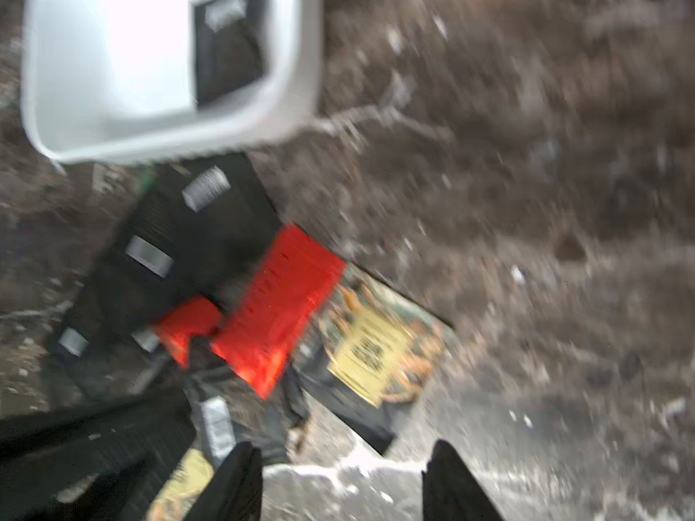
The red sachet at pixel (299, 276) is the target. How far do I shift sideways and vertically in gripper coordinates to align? left by 28mm, then down by 53mm
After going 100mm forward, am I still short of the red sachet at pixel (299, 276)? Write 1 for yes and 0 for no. 1
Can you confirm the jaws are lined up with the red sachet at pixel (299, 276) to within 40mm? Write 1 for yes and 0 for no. 0
